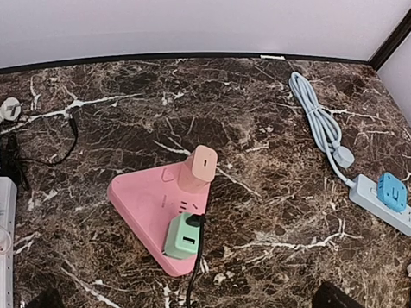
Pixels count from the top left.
Which way is the pink triangular socket at column 140, row 204 from the gripper, left or right?
Answer:
left
How far is the fingertip position from the green plug at column 183, row 236, in centimeters? Round it.
Answer:
19
Is the gripper going to be short of the pink triangular socket at column 140, row 204 even after moving 34 cm in the direction it points? Answer yes or no.
Answer:
no
What's the remaining forward stroke to the peach plug at column 199, row 167, in centimeters? Round it.
Answer:
23
